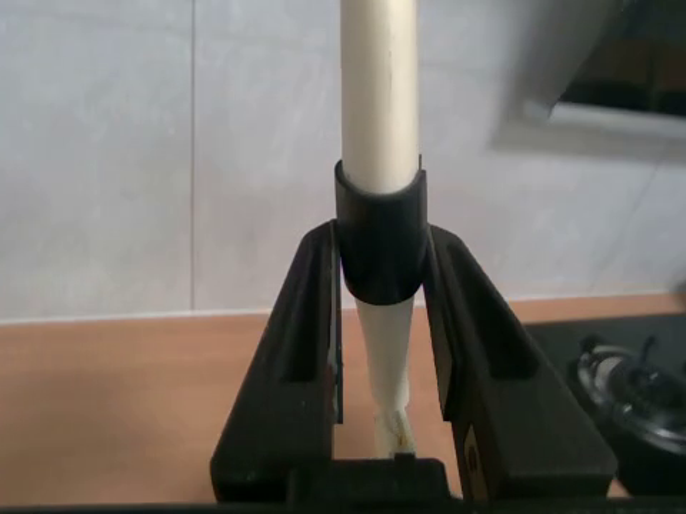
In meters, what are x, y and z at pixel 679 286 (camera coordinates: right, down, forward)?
(0.653, 0.057, 0.885)

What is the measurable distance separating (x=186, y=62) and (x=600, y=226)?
67.2 centimetres

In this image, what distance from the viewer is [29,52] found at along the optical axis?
47.2 cm

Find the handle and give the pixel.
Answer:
(378,86)

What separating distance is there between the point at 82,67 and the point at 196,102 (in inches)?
4.69

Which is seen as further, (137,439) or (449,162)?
(449,162)

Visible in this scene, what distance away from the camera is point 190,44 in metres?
0.510

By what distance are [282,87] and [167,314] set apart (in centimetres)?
36.6

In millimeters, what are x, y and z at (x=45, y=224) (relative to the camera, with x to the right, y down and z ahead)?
(-371, -40, 578)

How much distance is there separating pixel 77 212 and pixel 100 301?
5.74 inches

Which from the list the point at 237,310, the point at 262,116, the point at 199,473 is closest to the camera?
the point at 199,473

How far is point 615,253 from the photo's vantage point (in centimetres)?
80.0

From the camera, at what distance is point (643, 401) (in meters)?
0.581

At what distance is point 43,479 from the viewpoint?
17.16 inches

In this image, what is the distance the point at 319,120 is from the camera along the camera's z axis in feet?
1.956

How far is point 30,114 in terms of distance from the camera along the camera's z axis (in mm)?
504

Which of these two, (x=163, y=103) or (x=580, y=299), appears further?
(x=580, y=299)

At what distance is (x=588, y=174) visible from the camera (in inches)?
28.00
